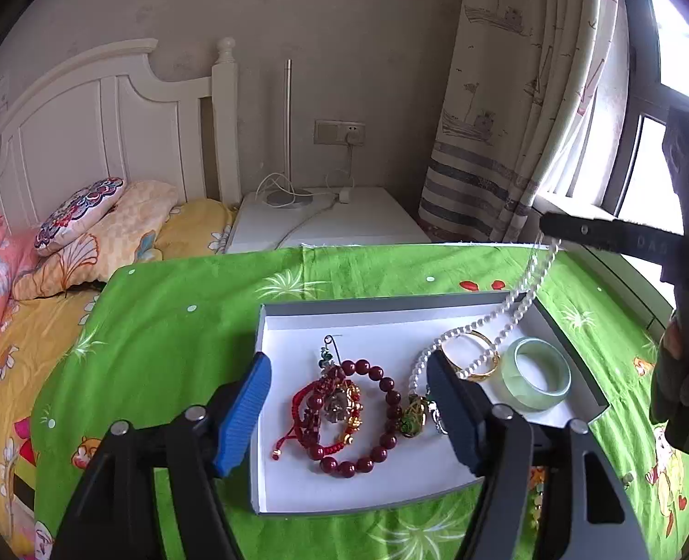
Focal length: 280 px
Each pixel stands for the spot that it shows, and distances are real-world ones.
Distance (the point at (209, 290), the point at (193, 202)) = 70.9 cm
dist the point at (260, 118) to the point at (211, 158) = 21.1 cm
the point at (584, 314) or the point at (260, 118) nearer camera = the point at (584, 314)
estimated depth of the point at (211, 158) = 82.9 cm
the point at (280, 469) camera depth = 15.4 cm
